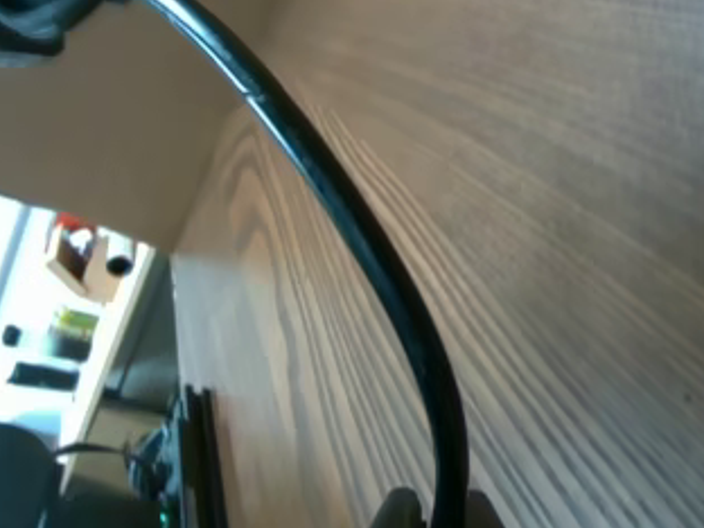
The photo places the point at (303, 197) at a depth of 50 cm.
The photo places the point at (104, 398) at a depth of 237 cm.
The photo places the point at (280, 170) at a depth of 58 cm.
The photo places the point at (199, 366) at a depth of 63 cm.
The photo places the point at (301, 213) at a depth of 50 cm.
